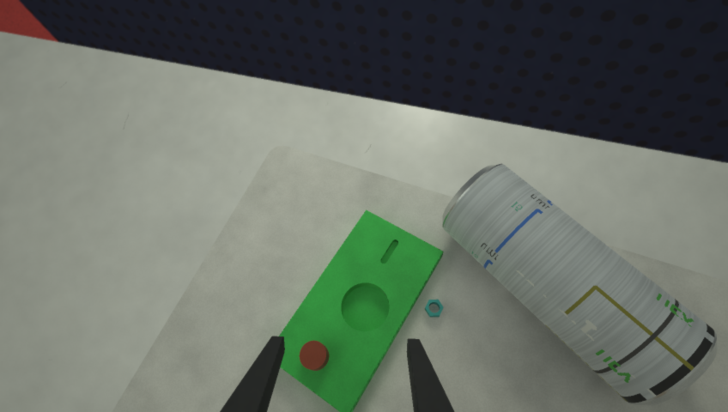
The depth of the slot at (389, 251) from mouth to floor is 0.3 centimeters.
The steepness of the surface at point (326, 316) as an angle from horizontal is 0 deg.
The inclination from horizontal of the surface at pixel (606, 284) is 5 deg.
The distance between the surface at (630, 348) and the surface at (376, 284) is 13.0 centimeters.
